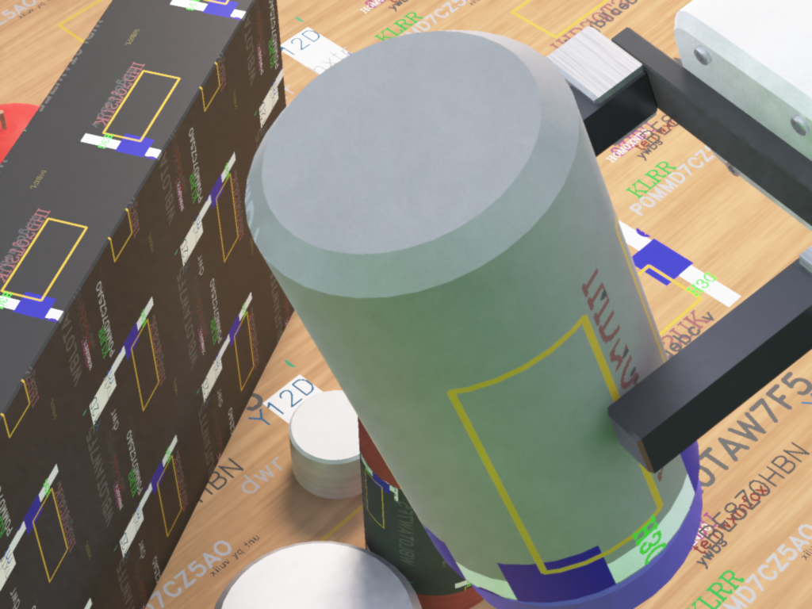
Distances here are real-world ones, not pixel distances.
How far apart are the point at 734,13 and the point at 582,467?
0.111 metres

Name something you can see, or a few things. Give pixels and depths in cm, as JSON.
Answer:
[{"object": "jar", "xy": [478, 312], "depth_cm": 37.3}]

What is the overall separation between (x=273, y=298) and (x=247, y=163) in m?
0.096

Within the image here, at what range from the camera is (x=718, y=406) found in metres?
0.413

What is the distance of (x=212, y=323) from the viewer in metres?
0.801

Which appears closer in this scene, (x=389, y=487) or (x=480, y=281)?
(x=480, y=281)

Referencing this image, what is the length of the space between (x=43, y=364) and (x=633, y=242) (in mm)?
379

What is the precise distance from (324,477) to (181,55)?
19.7 cm

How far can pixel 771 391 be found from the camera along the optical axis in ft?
2.863

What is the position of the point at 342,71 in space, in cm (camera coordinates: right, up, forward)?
(-1.3, 4.9, 40.1)

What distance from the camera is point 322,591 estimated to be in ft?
2.502

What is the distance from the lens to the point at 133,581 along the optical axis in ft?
2.554

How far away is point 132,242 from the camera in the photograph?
69.5 centimetres

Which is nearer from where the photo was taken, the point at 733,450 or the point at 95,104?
the point at 95,104

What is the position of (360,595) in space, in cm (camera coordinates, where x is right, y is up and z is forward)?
(-1.8, -11.5, 76.1)

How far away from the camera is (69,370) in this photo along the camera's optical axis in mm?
666

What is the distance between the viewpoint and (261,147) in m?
0.399
